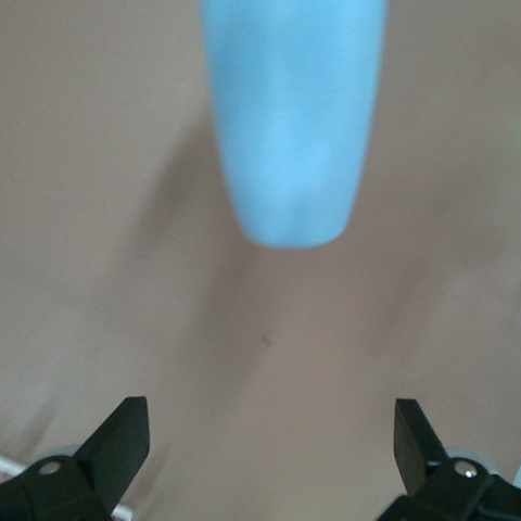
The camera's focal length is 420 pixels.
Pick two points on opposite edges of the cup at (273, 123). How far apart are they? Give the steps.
True span ≈ 9.8 cm
Endpoints: (215, 123), (370, 123)
Span in the image = 370 - 215 = 155 px
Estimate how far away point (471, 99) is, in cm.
67.4
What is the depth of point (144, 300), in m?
0.570
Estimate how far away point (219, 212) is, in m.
0.590
